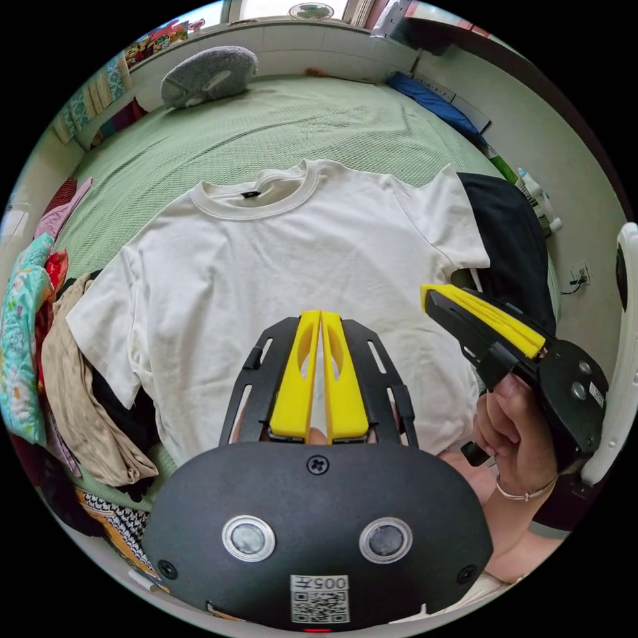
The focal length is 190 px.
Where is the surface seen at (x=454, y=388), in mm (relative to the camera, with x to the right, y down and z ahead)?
(248, 120, 289)

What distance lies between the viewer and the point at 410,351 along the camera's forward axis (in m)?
0.287

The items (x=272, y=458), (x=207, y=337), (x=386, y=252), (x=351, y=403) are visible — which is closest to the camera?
(x=272, y=458)

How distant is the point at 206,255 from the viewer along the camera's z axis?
262 millimetres

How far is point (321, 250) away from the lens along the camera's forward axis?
29.1cm

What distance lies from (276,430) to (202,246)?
32.2 centimetres

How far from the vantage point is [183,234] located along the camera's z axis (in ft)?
0.858

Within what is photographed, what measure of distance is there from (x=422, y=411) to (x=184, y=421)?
40.2 cm

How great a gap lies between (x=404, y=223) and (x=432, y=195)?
0.393 ft

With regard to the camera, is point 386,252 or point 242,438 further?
point 386,252

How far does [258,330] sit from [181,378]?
15.2cm

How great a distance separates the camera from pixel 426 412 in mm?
283

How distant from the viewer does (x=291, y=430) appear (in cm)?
6.2

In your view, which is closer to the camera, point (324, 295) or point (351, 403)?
point (351, 403)

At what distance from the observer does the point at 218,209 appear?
26.4cm

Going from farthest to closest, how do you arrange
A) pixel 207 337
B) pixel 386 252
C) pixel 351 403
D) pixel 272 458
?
pixel 386 252, pixel 207 337, pixel 351 403, pixel 272 458

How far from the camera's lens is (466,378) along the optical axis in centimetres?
29.2

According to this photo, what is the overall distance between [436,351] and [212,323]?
0.371 meters

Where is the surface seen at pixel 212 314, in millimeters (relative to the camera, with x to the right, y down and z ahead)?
(-167, -16, 258)

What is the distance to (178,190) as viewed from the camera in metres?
0.274

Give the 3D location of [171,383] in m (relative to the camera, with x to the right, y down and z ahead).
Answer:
(-0.234, 0.092, 0.225)

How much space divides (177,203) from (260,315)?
28.9 centimetres

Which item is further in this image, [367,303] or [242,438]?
[367,303]
